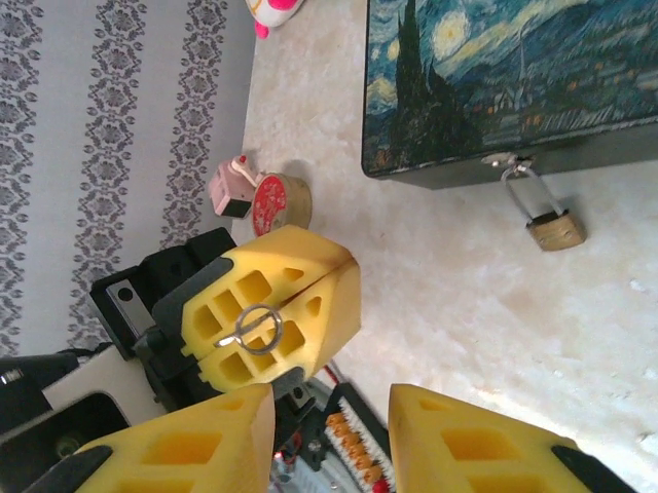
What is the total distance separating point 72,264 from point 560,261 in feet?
2.261

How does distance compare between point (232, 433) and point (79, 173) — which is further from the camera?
point (79, 173)

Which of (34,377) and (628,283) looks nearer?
(34,377)

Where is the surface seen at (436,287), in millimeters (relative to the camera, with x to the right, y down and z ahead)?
(100, 34, 378)

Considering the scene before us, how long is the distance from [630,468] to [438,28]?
1.043 ft

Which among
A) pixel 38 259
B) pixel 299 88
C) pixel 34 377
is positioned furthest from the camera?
pixel 38 259

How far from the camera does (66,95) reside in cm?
61.3

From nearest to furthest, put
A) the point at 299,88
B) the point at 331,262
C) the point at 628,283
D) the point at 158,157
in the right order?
the point at 331,262
the point at 628,283
the point at 299,88
the point at 158,157

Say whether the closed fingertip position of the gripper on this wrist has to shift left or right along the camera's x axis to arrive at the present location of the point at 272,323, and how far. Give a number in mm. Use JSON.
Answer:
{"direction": "left", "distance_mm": 19}

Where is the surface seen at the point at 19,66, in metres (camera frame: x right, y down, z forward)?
(-0.445, -0.265, 0.575)

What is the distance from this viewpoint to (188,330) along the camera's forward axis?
0.143m

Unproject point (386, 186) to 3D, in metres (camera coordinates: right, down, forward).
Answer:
(0.061, -0.070, 0.437)

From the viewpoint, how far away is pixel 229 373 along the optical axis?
0.141 meters

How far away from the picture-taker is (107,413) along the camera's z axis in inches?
5.64

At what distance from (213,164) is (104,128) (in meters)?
0.189

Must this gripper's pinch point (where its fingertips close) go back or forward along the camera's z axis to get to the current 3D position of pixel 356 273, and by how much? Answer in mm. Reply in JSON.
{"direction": "forward", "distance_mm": 41}

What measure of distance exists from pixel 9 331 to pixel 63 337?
72 mm

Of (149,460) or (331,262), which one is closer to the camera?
(149,460)

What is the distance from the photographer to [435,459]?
0.199 ft

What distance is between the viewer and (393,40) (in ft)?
1.048

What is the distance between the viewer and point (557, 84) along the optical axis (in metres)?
0.218

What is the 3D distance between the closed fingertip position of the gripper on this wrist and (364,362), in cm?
36.7

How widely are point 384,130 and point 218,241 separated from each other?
183 millimetres

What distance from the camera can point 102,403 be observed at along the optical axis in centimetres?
14.4

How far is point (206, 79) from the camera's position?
73.2cm

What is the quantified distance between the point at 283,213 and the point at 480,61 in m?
0.320

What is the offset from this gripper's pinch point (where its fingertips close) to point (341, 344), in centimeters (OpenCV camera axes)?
(0.4, -0.2, 5.0)
